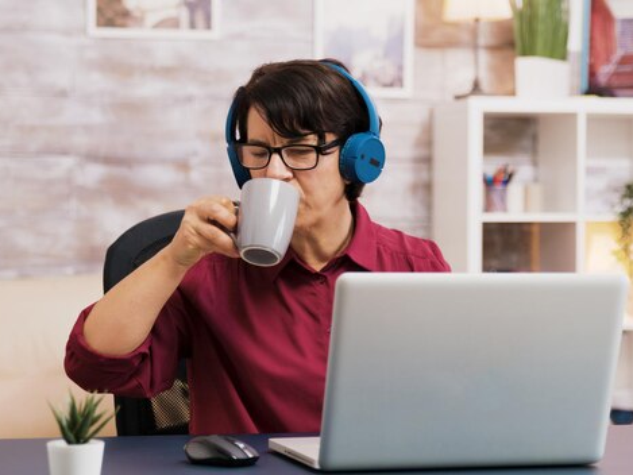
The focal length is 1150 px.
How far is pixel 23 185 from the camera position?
343 centimetres

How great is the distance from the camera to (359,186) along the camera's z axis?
1841mm

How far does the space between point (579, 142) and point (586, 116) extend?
19 cm

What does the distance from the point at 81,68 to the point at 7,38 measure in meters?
0.23

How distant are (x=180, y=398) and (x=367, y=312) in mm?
732

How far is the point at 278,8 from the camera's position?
354cm

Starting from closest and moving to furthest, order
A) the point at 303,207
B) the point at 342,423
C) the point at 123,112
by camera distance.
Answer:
the point at 342,423 → the point at 303,207 → the point at 123,112

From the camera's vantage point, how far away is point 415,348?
1.29 m

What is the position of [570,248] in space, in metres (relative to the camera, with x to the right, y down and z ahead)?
(0.78, 0.04, 3.54)

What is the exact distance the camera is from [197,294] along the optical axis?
1.78 m

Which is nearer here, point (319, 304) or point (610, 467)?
point (610, 467)

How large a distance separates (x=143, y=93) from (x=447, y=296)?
7.74 ft

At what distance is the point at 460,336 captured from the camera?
129cm

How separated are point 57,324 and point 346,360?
2027mm

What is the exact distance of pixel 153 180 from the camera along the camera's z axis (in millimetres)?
3497

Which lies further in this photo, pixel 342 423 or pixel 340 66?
pixel 340 66

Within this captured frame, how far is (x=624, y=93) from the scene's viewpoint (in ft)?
11.9

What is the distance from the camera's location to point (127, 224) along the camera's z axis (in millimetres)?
3486

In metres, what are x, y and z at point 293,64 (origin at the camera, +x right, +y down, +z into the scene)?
(-0.04, -0.27, 1.81)

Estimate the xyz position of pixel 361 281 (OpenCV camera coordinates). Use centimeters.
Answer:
(5, 5, 125)

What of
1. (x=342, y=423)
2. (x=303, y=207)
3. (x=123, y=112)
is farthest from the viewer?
(x=123, y=112)

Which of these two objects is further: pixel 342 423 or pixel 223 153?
pixel 223 153

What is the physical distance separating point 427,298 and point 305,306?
537mm
